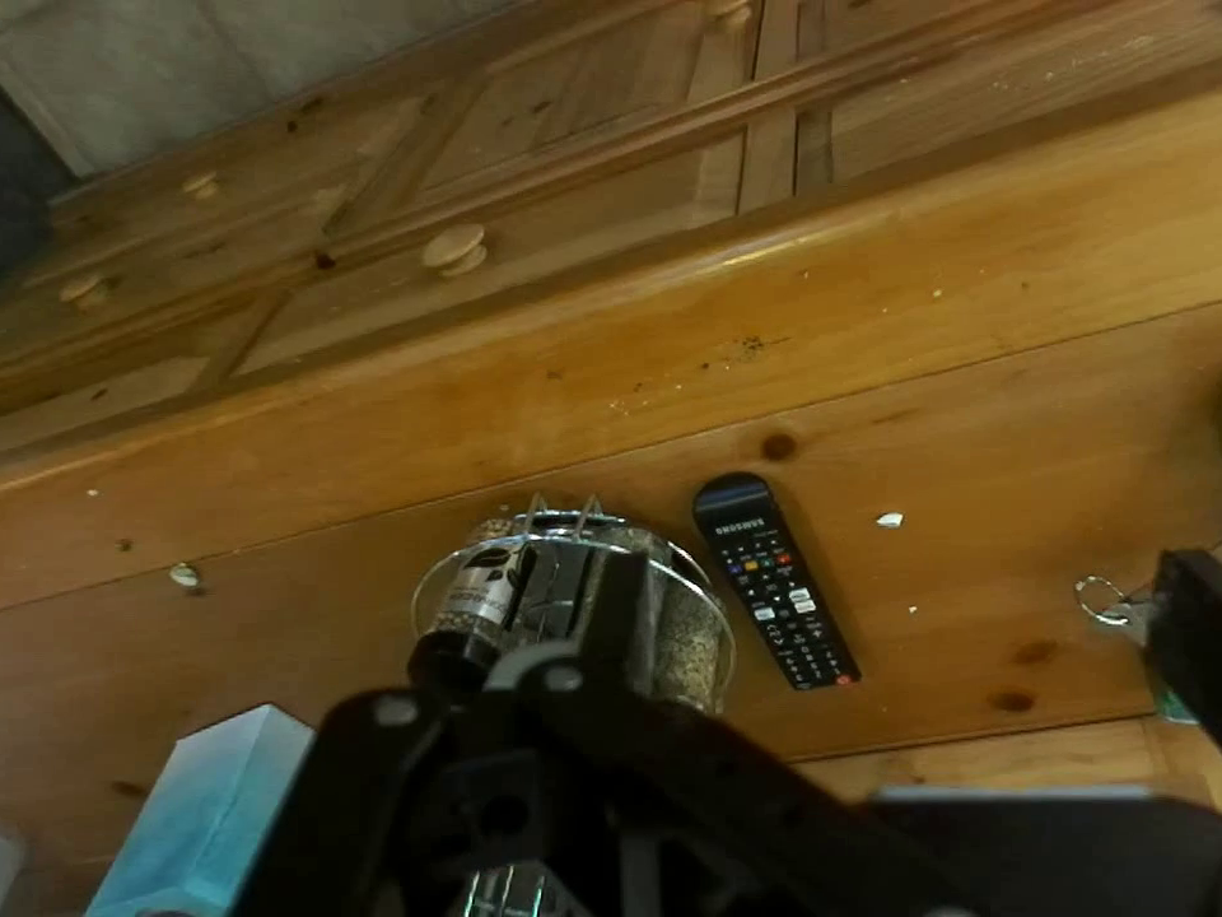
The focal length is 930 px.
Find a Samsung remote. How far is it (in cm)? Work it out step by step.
Location: (777, 581)
Edge pixels: (740, 601), (809, 568)
Apparent size = √((809 − 740)² + (601 − 568)²) = 76 px
Actual size ≈ 4.3 cm
Distance = focal length × actual size ÷ apparent size = 930 × 4.3 ÷ 76 = 52.6 cm
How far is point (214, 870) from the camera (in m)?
0.576
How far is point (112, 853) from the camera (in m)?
0.831
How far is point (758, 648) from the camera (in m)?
0.566
